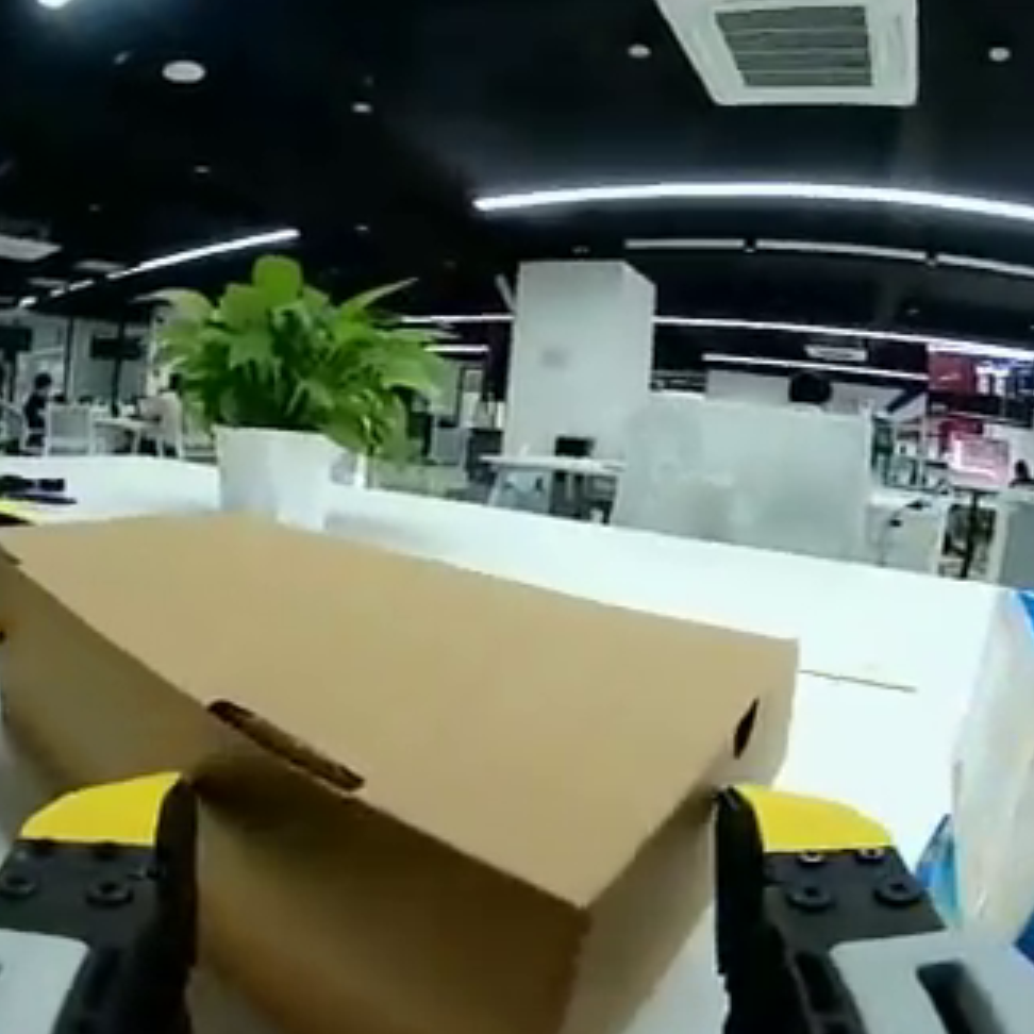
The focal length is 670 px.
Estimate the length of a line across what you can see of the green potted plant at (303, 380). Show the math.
Physical span ~ 28.9 cm
Opposite edges: (206, 424), (419, 329)
Span in pixels = sqrt((419 - 206)**2 + (424 - 329)**2) = 233 px
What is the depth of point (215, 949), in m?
0.14
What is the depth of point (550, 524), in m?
1.08
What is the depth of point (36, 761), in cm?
22.5
